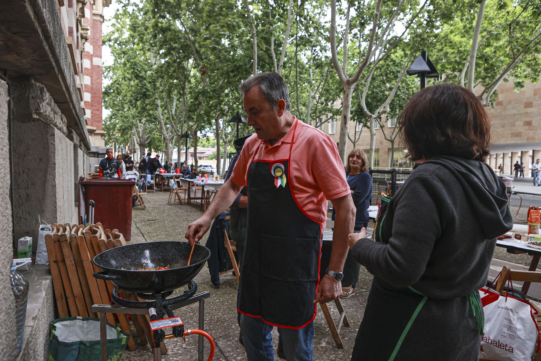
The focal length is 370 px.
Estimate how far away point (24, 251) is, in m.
2.990
